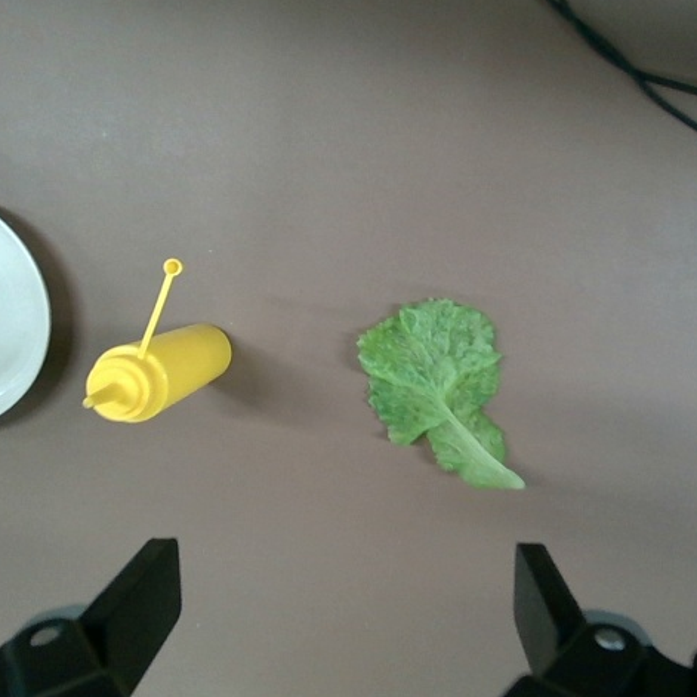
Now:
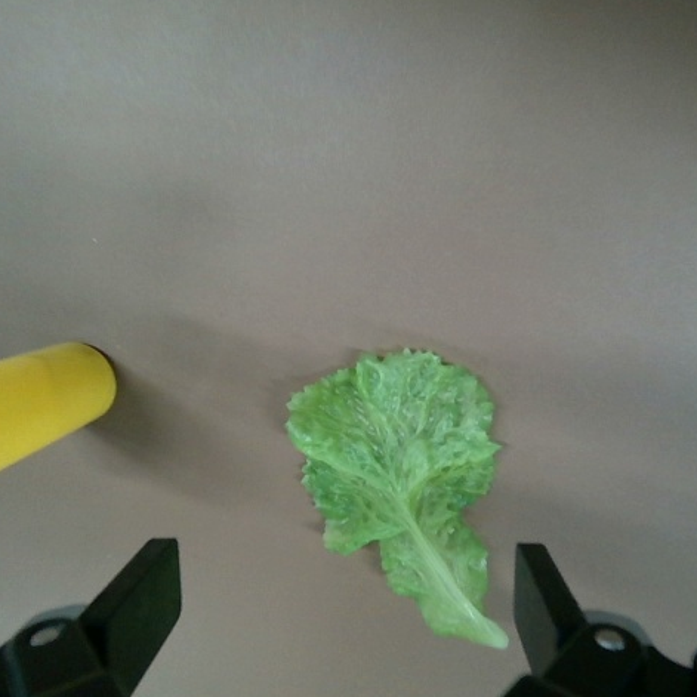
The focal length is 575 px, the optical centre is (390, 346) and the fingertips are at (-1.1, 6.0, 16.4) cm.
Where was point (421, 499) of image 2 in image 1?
[453, 399]
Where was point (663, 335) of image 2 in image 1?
[596, 268]
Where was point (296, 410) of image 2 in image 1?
[363, 346]
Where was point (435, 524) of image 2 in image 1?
[464, 415]
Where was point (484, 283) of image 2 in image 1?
[476, 248]
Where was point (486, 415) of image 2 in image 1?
[489, 334]
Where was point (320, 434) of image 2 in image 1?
[381, 360]
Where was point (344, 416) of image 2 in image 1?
[393, 349]
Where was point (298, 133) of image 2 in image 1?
[343, 165]
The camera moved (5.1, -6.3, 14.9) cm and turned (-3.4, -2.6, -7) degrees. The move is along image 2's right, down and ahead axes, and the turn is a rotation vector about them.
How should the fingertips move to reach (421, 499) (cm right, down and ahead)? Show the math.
Match in image 1: (453, 399)
Lens distortion: small
Without the rotation = (453, 399) rotated by (3.4, 2.6, 7) degrees = (474, 374)
Disparity in y = 374 − 499 = -125 px
Pixels from centre = 374 − 346 = 28 px
Depth = (focal length × move down − pixels from centre × move ahead) ÷ disparity = (575 × (-6.3) − 28 × 14.9) ÷ (-125) = (-3622.5 − 417.2) ÷ (-125) = -4039.7 ÷ (-125) = 32.3 cm
Right of the camera = (x − centre x) × depth ÷ focal length = (421 − 390) × 32.3 ÷ 575 = 1.7 cm
Down from the camera = (y − centre y) × depth ÷ focal length = (499 − 346) × 32.3 ÷ 575 = 8.6 cm
Offset = (right, down, depth) − fingertips = (1.7, 8.6, 32.3) − (-1.1, 6.0, 16.4) = (2.8, 2.6, 15.9) cm
Would closing now pinch that exact spot? no
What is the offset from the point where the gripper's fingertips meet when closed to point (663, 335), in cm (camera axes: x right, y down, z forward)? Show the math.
Match in image 1: (596, 268)
Lens distortion: small
Without the rotation = (596, 268) rotated by (3.4, 2.6, 7) degrees = (638, 259)
Disparity in y = 259 − 335 = -76 px
Pixels from centre = 259 − 346 = -87 px
Depth = (focal length × move down − pixels from centre × move ahead) ÷ disparity = (575 × (-6.3) − (-87) × 14.9) ÷ (-76) = (-3622.5 − (-1296.3)) ÷ (-76) = -2326.2 ÷ (-76) = 30.6 cm
Right of the camera = (x − centre x) × depth ÷ focal length = (663 − 390) × 30.6 ÷ 575 = 14.5 cm
Down from the camera = (y − centre y) × depth ÷ focal length = (335 − 346) × 30.6 ÷ 575 = -0.6 cm
Offset = (right, down, depth) − fingertips = (14.5, -0.6, 30.6) − (-1.1, 6.0, 16.4) = (15.6, -6.6, 14.2) cm
Would closing now pinch that exact spot? no
